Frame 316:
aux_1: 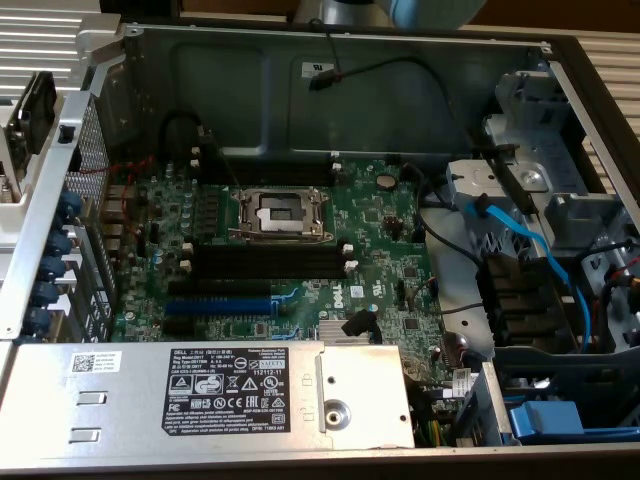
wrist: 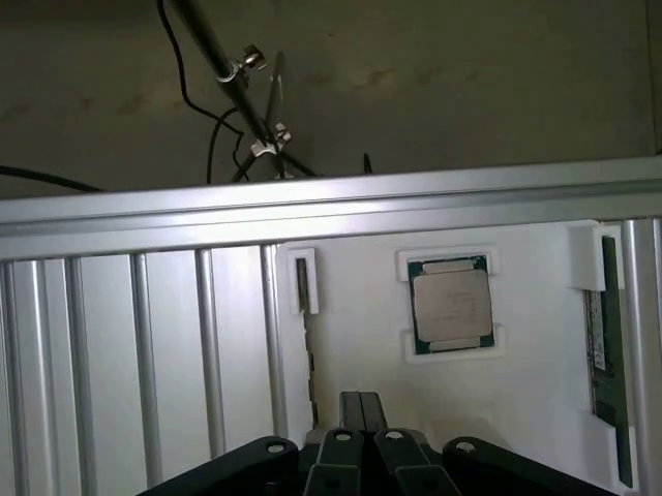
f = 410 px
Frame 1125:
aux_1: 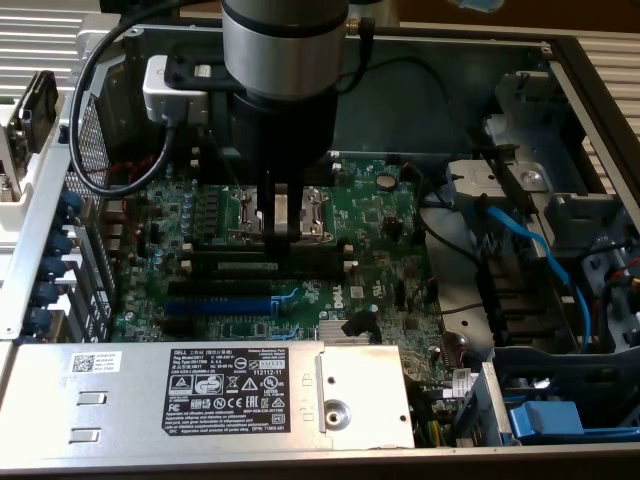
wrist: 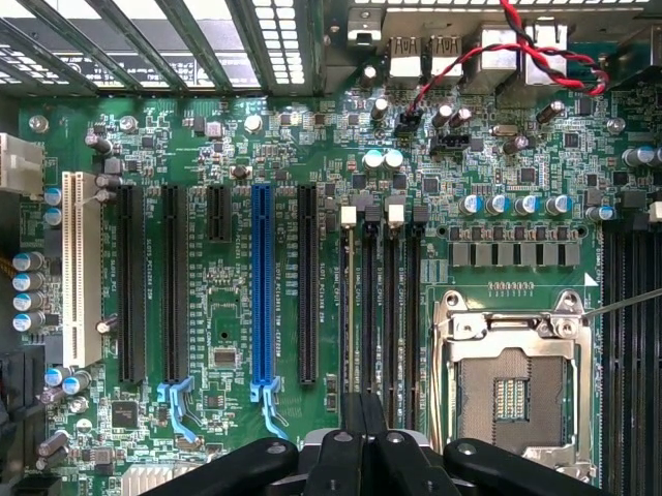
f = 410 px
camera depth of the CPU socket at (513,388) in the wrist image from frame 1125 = 8 inches
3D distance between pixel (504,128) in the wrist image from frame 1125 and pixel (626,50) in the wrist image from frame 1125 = 2 inches
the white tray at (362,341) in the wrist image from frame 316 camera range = 9 inches
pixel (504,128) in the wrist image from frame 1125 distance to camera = 8 inches
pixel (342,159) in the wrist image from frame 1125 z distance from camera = 8 inches
